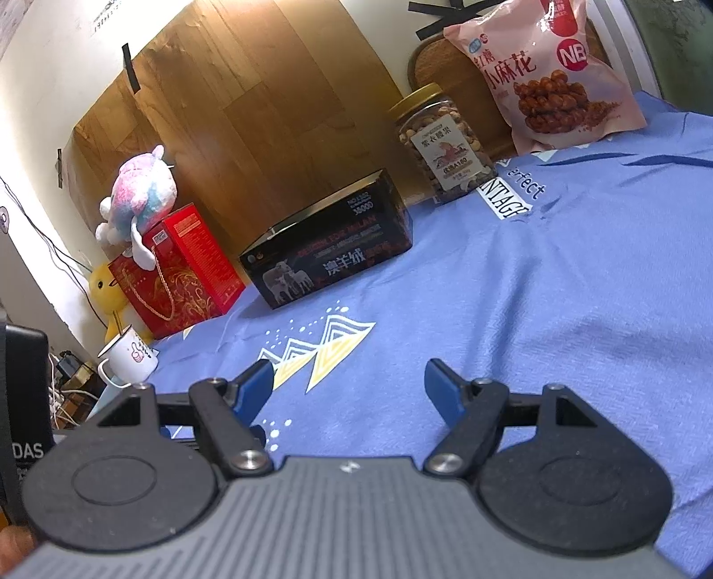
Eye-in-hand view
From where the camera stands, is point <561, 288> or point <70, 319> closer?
Point <561, 288>
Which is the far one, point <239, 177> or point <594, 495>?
Point <239, 177>
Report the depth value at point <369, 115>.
~47.2 centimetres
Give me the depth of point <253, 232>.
~59.9 centimetres
